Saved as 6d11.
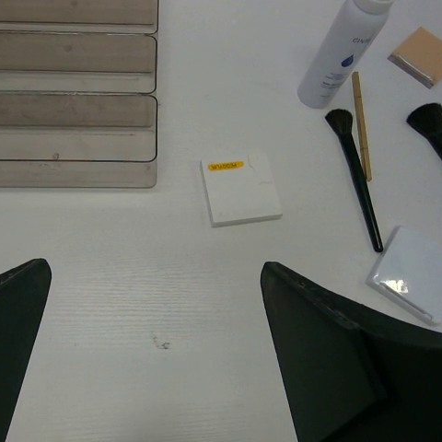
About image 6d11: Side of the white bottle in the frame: right.
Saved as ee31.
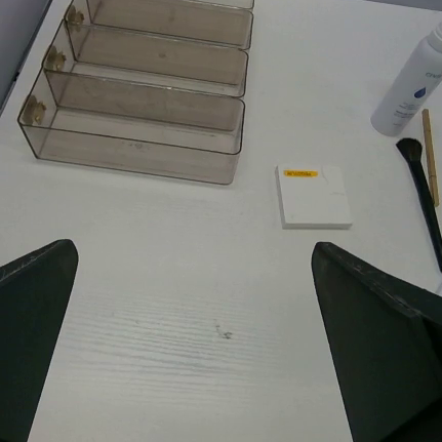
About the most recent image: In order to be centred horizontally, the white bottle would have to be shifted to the left.
